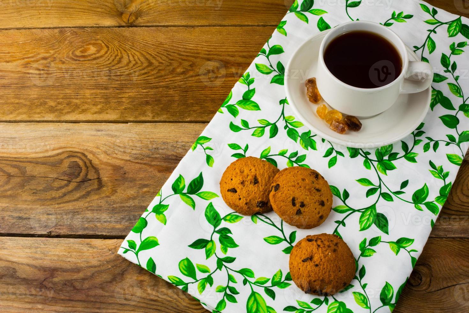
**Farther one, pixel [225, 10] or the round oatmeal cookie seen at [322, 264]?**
My answer is pixel [225, 10].

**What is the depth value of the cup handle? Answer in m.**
Maybe 0.546 m.

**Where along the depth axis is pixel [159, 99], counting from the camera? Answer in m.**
Estimated at 0.653 m.

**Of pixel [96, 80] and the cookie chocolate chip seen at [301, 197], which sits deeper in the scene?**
Pixel [96, 80] is further.

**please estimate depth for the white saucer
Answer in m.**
0.572 m, roughly.

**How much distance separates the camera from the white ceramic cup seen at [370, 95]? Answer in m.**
It's 0.529 m away.

